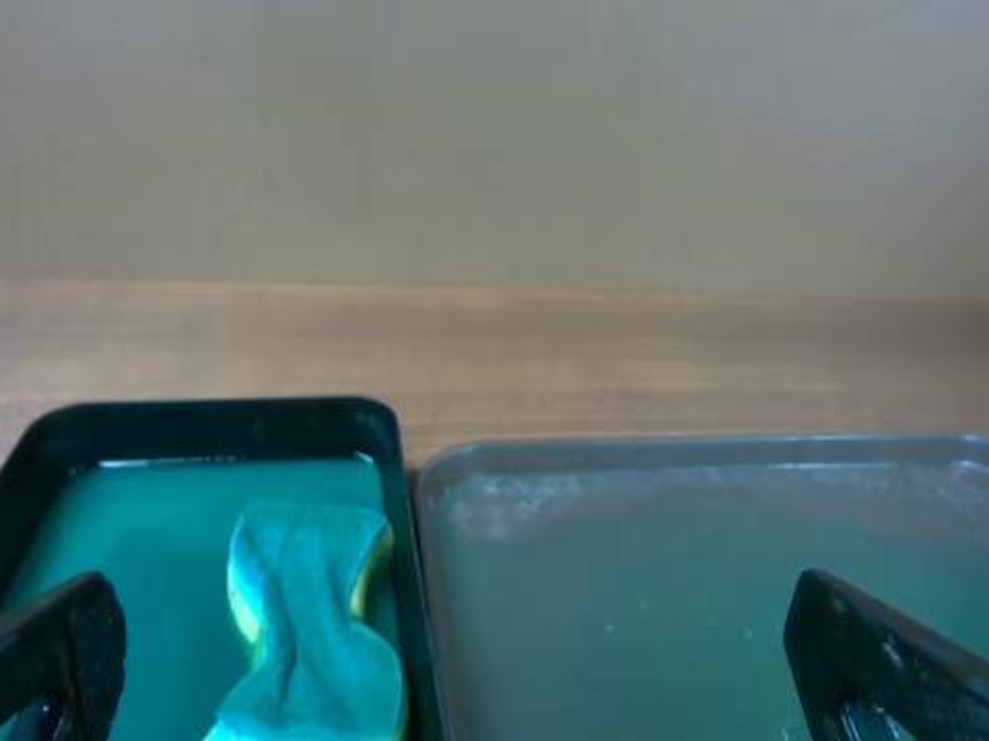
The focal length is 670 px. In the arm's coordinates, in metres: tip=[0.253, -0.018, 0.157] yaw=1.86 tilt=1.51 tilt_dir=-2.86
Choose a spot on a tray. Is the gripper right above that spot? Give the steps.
Tray: at (617, 548)
Going straight down, the gripper lands: below the image
Gap right in the image ≈ 0.095 m
Gap up in the image ≈ 0.187 m
Image right, in the arm's axes = (cos(yaw), sin(yaw)) = (cos(1.86), sin(1.86)) = (-0.285, 0.958)
Image up, in the arm's axes = (-sin(yaw), cos(yaw)) = (-0.958, -0.285)
Move = gap right × image right + gap up × image up = 0.095 × (-0.285, 0.958) + 0.187 × (-0.958, -0.285) = (-0.206, 0.038) m
Goal = tip + move = (0.253, -0.018) + (-0.206, 0.038) = (0.047, 0.020) m
Length of the move = √((-0.206)² + 0.038²) = 0.209 m
Lined up (within 0.02 m)? 0.209 ≥ 0.02, so no
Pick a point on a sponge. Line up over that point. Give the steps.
Sponge: at (320, 690)
Going straight down, the gripper lands: below the image
Gap right in the image ≈ -0.036 m
Gap up in the image ≈ 0.080 m
Image right, in the arm's axes = (cos(yaw), sin(yaw)) = (cos(1.86), sin(1.86)) = (-0.285, 0.958)
Image up, in the arm's axes = (-sin(yaw), cos(yaw)) = (-0.958, -0.285)
Move = gap right × image right + gap up × image up = -0.036 × (-0.285, 0.958) + 0.080 × (-0.958, -0.285) = (-0.066, -0.057) m
Goal = tip + move = (0.253, -0.018) + (-0.066, -0.057) = (0.187, -0.075) m
Length of the move = √((-0.066)² + (-0.057)²) = 0.087 m
Lined up before the move (within 0.02 m)? 0.087 ≥ 0.02, so no
